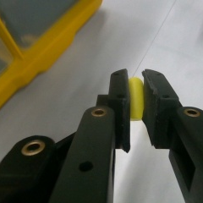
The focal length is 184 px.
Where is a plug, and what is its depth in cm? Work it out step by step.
Location: (135, 99)
Opposite edges: (136, 77), (136, 120)
Span in the image = 120 - 77 = 43 px
True span ~ 2.7 cm
Depth = focal length * true span / span in the image = 184 * 2.7 / 43 = 11.6 cm
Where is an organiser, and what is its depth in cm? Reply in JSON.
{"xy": [27, 63], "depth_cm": 16.9}
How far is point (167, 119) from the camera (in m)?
0.087
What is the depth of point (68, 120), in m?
0.167
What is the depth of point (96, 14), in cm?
24.4
